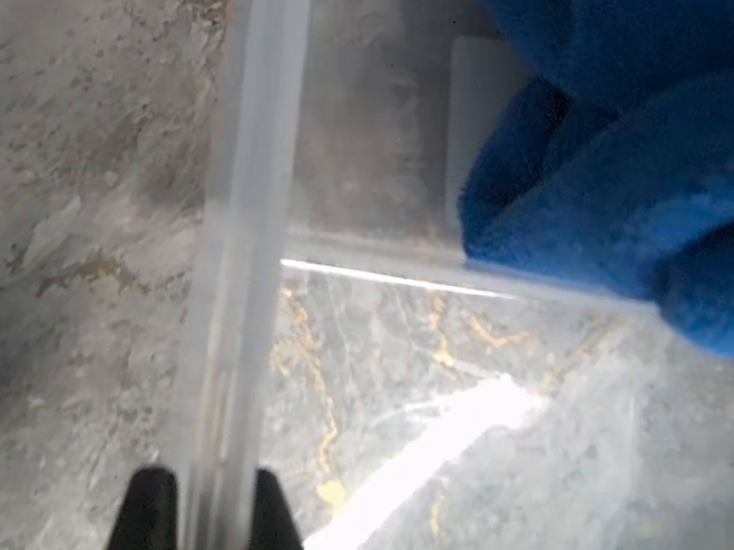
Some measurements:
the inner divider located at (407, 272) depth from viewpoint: 0.155 meters
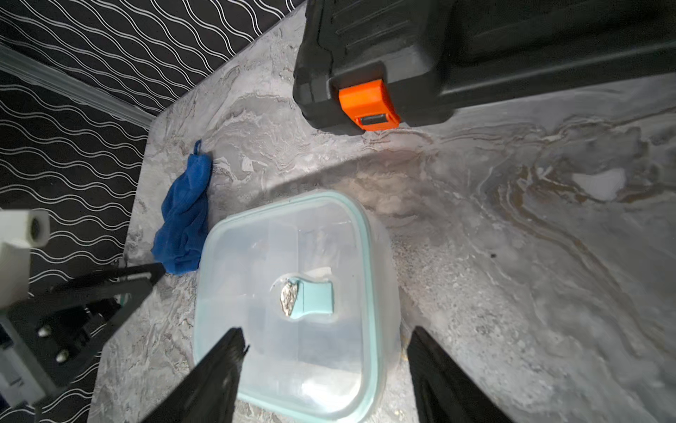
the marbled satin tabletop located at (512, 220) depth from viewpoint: 0.164 meters
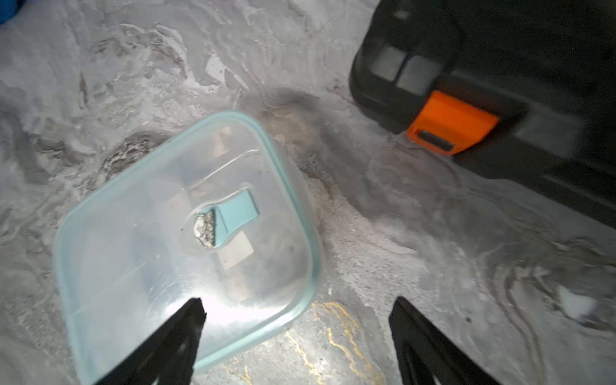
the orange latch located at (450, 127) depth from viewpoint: 0.130 meters
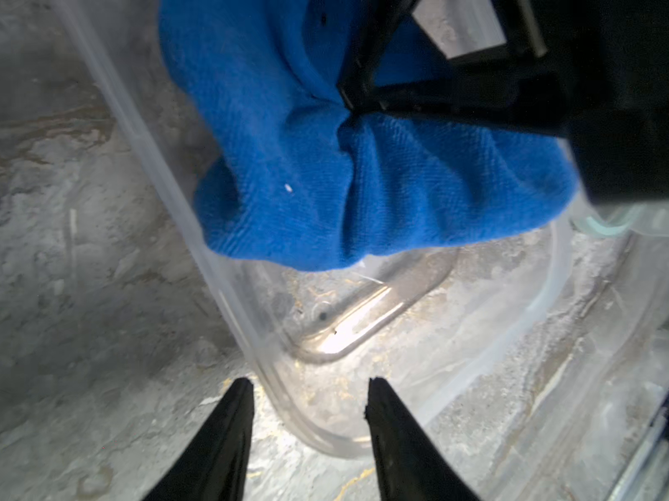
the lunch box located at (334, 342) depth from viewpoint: 0.150 meters
